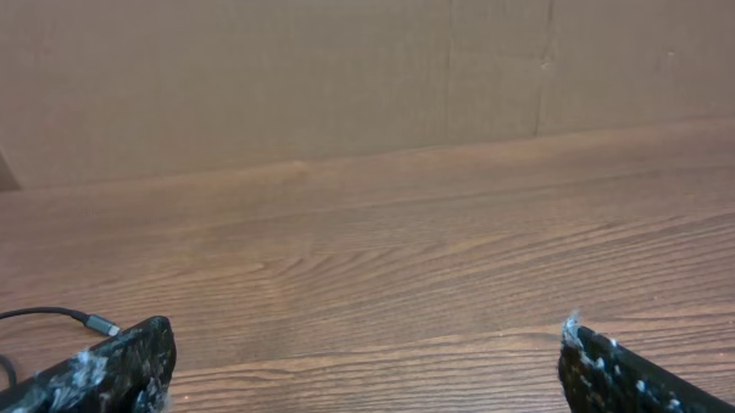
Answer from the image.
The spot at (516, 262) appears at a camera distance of 37.0 centimeters.
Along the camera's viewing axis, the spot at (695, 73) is 60.1 centimeters out.
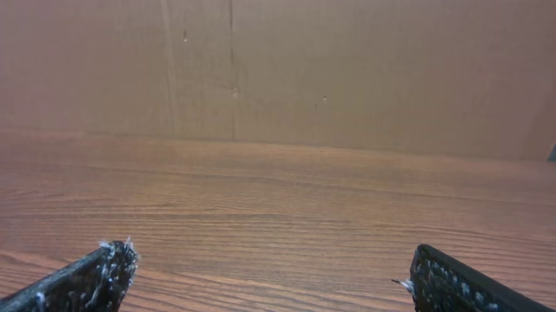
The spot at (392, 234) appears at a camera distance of 37.5 centimeters.
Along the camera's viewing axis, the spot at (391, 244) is 35.7 centimeters out.
